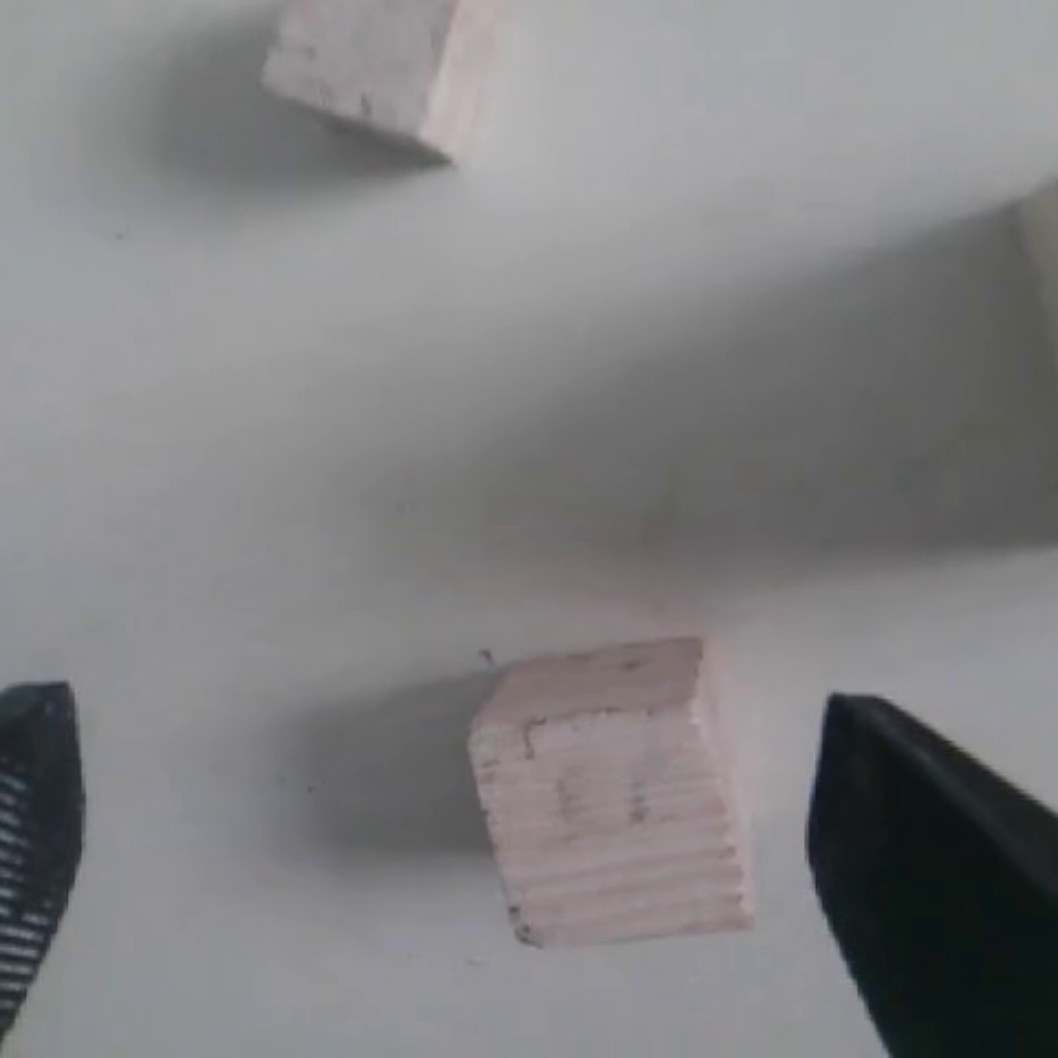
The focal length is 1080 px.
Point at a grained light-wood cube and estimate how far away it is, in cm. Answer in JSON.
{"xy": [600, 754], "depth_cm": 22.0}
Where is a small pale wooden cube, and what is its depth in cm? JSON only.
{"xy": [395, 67], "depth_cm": 22.6}
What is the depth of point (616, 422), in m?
0.261
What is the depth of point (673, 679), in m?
0.230
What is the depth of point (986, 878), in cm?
8.7
